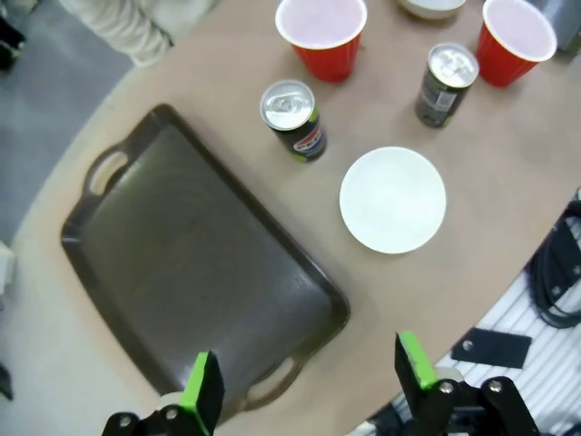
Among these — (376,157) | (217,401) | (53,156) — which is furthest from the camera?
(53,156)

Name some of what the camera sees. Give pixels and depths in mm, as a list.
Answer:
- white bowl (392, 197): 356 mm

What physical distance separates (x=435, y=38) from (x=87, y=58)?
1.858 meters

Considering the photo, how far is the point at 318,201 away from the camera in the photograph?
387mm

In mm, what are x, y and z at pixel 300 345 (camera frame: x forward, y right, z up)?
(367, 20, -140)

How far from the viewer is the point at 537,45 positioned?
256 millimetres

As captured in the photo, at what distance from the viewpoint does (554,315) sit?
0.398 m

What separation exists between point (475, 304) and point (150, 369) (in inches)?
16.74

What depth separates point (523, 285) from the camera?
426 millimetres

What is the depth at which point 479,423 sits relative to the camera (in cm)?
7.6

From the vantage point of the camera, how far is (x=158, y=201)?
1.281ft

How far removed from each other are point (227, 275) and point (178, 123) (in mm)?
201

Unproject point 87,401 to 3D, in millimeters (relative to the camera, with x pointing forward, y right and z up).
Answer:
(402, -308, -279)

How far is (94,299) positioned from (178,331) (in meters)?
0.133

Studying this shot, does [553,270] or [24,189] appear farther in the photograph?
[24,189]

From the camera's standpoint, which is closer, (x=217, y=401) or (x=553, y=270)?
(x=217, y=401)

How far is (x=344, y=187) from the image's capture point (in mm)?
363

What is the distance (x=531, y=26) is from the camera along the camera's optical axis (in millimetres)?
257
